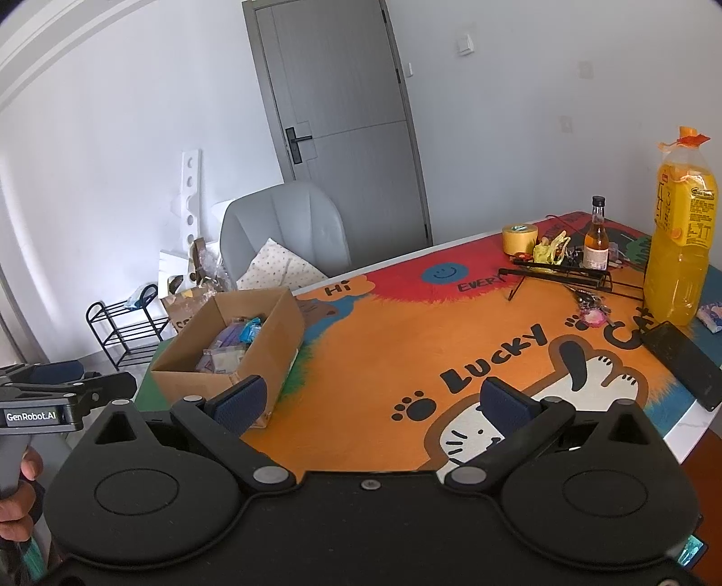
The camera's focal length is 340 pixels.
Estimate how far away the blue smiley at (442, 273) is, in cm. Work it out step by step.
Physical size: about 9.2 cm
Endpoints: (423, 273), (468, 273)
Size in the image = 468 - 423 = 45 px
Depth = focal length * physical size / size in the image = 340 * 9.2 / 45 = 69.5 cm
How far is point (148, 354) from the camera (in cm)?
196.7
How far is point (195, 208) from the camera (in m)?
1.758
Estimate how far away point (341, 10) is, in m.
1.508
